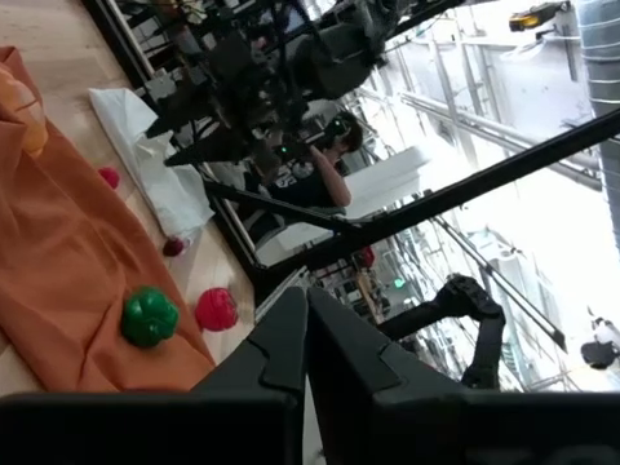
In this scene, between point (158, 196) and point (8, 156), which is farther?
point (158, 196)

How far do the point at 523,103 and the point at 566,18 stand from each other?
2.391 feet

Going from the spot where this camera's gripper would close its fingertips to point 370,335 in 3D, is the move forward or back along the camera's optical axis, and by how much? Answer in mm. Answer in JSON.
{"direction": "back", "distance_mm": 31}

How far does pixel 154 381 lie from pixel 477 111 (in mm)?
4540

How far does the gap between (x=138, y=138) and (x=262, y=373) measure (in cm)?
54.6

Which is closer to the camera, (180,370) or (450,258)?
(180,370)

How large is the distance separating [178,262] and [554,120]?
3865 mm

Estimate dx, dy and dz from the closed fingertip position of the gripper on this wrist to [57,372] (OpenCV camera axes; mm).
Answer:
(-158, 68, 136)

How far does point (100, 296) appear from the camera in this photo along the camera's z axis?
0.313m

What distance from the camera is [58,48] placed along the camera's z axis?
48.4 cm

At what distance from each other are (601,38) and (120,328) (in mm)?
2942

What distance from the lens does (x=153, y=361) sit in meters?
0.338

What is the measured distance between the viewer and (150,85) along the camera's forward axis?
72.6 cm

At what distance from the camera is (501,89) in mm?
4024

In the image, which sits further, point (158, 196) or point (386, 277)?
point (386, 277)

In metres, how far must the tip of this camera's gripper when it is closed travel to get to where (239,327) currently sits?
0.595

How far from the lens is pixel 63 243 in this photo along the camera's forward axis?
30.8cm

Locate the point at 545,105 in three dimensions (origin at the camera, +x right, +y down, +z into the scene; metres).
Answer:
(1.953, -1.059, 3.649)

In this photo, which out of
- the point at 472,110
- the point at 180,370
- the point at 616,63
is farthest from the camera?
the point at 472,110

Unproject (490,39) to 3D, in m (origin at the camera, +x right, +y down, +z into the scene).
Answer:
(1.586, -1.710, 3.844)

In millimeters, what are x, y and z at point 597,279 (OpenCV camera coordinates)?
(2327, 386, 3583)

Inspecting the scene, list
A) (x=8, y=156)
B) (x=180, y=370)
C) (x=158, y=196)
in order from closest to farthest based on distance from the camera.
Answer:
(x=8, y=156) < (x=180, y=370) < (x=158, y=196)

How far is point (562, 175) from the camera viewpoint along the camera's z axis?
3.551 metres

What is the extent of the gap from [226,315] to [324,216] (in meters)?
0.391

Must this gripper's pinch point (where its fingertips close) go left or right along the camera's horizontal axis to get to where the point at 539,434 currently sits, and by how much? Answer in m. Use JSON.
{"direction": "right", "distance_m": 0.019}

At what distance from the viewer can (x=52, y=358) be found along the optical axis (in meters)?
0.247

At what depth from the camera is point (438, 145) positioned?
4.528m
